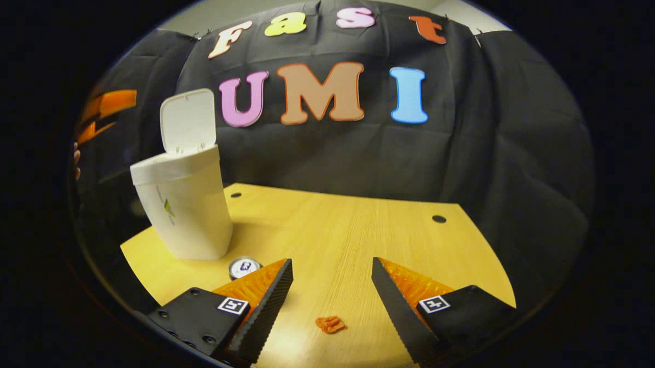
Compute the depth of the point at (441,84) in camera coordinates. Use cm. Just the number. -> 54.9
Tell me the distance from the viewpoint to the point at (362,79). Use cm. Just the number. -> 61.4
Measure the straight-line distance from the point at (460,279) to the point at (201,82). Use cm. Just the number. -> 139.1
